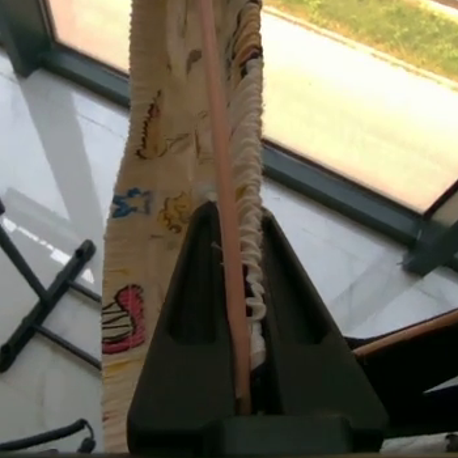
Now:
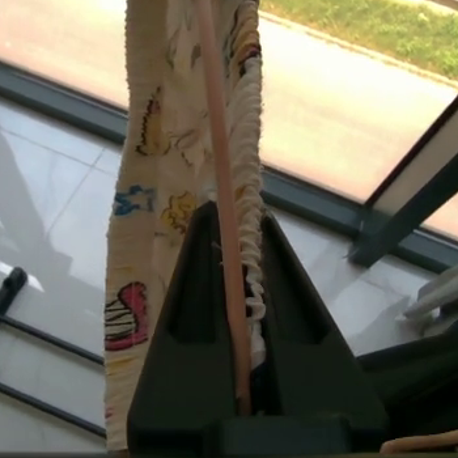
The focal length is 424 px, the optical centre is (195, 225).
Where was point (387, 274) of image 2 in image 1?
[441, 285]
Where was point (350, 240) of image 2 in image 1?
[405, 248]
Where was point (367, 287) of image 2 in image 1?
[420, 296]
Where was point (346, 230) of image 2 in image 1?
[403, 239]
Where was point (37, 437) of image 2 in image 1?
[93, 394]
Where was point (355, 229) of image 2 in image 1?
[412, 238]
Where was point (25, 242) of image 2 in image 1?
[97, 218]
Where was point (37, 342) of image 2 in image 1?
[101, 308]
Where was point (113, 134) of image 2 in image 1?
hidden
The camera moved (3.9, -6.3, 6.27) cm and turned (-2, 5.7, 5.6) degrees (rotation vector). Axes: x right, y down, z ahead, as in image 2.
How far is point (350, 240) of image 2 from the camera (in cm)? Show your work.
Match in image 1: (405, 248)
Lens distortion: small
Corrected for the turn = (405, 248) rotated by (2, -5.7, -5.6) degrees = (355, 215)
Shift in y = 215 - 240 = -25 px
Pixels from centre = 215 - 225 = -10 px
Depth = (focal length × move down - pixels from centre × move ahead) / shift = (424 × (-6.3) - (-10) × 6.27) / (-25) = (-2671.2 - (-62.7)) / (-25) = -2608.5 / (-25) = 104.3 cm
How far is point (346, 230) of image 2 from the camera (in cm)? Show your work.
Match in image 1: (403, 239)
Lens distortion: small
Corrected for the turn = (403, 239) rotated by (2, -5.7, -5.6) degrees = (353, 206)
Shift in y = 206 - 230 = -24 px
Pixels from centre = 206 - 225 = -19 px
Depth = (focal length × move down - pixels from centre × move ahead) / shift = (424 × (-6.3) - (-19) × 6.27) / (-24) = (-2671.2 - (-119.13)) / (-24) = -2552.07 / (-24) = 106.3 cm
